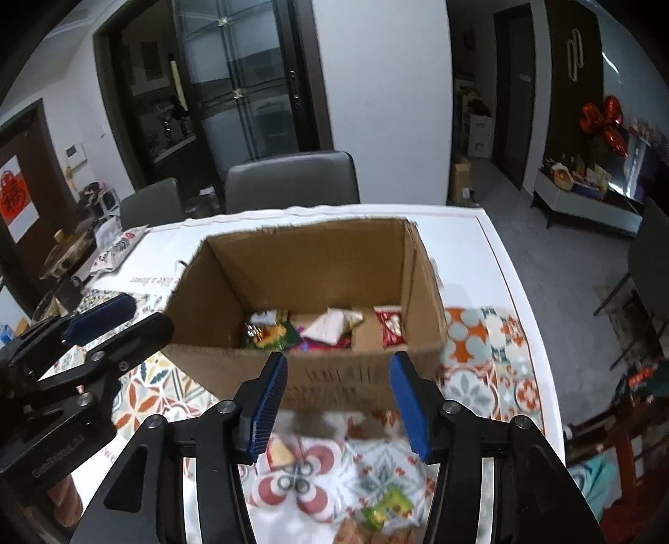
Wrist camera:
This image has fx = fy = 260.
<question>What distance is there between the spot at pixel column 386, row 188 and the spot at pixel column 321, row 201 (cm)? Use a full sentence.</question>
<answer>The vector from the spot at pixel column 386, row 188 to the spot at pixel column 321, row 201 has a length of 81 centimeters.</answer>
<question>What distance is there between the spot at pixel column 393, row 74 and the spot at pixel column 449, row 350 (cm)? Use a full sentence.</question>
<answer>The vector from the spot at pixel column 393, row 74 to the spot at pixel column 449, row 350 has a length of 117 centimeters.</answer>
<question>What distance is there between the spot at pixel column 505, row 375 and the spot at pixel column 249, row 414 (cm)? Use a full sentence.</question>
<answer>The vector from the spot at pixel column 505, row 375 to the spot at pixel column 249, row 414 has a length of 31 centimeters.</answer>
